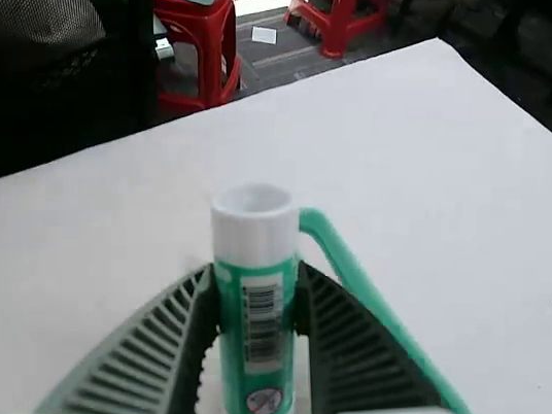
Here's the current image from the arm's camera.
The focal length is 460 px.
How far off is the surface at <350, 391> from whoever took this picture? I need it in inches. 3.3 in
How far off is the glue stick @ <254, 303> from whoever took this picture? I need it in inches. 4.4 in
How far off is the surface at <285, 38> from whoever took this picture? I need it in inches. 78.9 in
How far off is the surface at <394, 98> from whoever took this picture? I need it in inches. 25.0 in
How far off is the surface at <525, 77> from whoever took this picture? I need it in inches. 81.9 in
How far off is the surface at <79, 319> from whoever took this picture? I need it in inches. 15.8 in
